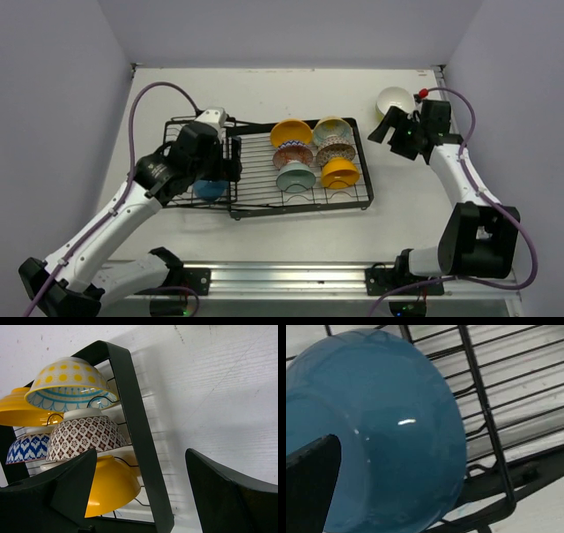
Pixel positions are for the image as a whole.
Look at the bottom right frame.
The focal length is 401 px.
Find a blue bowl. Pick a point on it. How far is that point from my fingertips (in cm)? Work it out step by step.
Where the fingertips would meet: pixel (458, 437), depth ≈ 14.8 cm
Blue bowl: pixel (366, 435), depth ≈ 17.1 cm
Forward = object depth - fingertip depth = 17.1 - 14.8 = 2.3 cm
Right of the fingertips ≈ -4.1 cm
Down from the fingertips ≈ 0.3 cm
Distance = √(forward² + right² + down²) = √(2.3² + (-4.1)² + 0.3²) = 4.7 cm
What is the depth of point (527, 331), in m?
0.345
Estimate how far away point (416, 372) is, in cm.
18.5
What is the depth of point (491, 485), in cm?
28.4
